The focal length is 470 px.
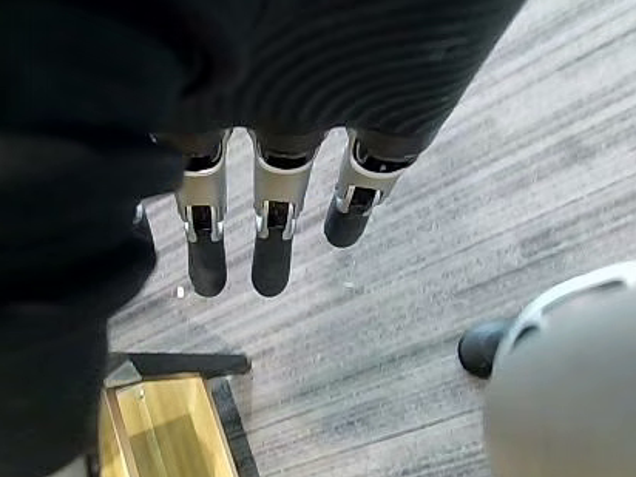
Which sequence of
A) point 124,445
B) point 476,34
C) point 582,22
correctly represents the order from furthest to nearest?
point 582,22 > point 124,445 > point 476,34

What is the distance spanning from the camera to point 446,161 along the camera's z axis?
0.591m

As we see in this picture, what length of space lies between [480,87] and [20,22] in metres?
0.616

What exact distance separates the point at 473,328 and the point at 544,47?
31.8 centimetres

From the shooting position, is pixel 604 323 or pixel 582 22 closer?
pixel 604 323

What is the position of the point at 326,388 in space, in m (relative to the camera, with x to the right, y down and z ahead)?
(0.011, 0.188, 0.576)

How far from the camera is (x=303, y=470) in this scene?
1.850 ft

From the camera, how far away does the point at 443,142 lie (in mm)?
596

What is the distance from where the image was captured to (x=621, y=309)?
0.154 metres

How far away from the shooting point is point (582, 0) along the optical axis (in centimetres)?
58.7

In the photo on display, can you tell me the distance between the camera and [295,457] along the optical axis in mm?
569

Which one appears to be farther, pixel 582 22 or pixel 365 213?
pixel 582 22

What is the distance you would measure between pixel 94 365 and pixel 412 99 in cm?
6.6

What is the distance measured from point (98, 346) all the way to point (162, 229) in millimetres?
664

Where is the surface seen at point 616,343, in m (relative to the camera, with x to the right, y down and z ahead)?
(0.083, 0.030, 0.143)

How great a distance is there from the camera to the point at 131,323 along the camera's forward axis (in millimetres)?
672

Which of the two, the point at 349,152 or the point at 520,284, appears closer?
the point at 349,152

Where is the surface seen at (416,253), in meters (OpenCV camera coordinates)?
(0.113, 0.020, 0.579)

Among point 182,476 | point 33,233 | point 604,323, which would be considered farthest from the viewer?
point 182,476

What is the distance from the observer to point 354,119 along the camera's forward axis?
3.45 inches

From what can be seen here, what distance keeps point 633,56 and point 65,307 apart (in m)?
0.648

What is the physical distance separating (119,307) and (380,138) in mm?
68

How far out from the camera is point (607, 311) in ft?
0.530
